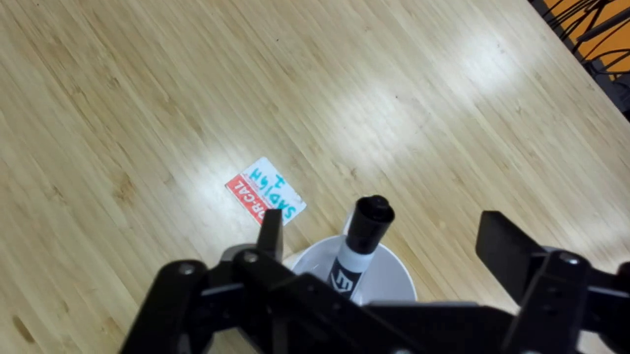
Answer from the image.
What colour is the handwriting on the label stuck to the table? The handwriting is teal.
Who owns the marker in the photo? Can't tell from the photo.
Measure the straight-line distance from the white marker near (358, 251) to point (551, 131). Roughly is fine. About 283 millimeters
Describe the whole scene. A light wooden tabletop is seen from above, with a marker standing in a round white container near the bottom and a label with handwriting beside it. Dark gripper fingers reach in from the bottom edge. Some cables are visible beyond the table in the top right corner.
